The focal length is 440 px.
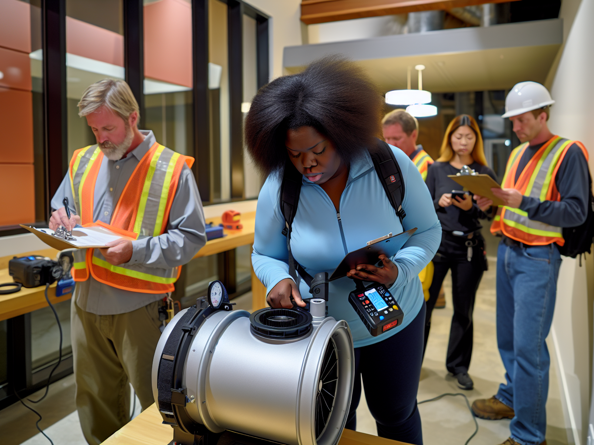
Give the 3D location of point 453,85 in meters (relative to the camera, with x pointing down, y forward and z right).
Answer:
(-2.04, 6.59, 2.32)

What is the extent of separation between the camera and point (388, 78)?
582 cm

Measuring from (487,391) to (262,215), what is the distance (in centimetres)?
216

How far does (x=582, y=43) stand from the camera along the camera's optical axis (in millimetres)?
2379

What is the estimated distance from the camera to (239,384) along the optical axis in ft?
2.51

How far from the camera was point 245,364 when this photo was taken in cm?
77

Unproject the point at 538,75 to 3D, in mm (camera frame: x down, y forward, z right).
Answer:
(-1880, 5652, 3077)

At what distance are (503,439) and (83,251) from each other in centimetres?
208

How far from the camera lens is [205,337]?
2.64 ft

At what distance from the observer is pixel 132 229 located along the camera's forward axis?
160cm

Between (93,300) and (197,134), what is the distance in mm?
2875

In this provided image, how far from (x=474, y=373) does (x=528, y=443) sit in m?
1.00

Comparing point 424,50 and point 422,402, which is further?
point 424,50

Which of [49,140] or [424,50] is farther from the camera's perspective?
[424,50]

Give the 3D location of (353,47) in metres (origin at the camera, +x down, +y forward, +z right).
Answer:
(-2.01, 5.10, 0.65)

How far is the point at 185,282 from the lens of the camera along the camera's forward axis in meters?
4.04

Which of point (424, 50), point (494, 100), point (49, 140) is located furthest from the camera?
point (494, 100)

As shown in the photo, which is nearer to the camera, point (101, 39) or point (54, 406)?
point (54, 406)

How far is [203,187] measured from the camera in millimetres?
4244

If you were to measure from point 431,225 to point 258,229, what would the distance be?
1.60 feet

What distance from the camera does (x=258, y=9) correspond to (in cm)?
497

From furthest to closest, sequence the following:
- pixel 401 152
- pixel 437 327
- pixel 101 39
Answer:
pixel 437 327 → pixel 101 39 → pixel 401 152

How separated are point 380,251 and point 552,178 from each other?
124 cm
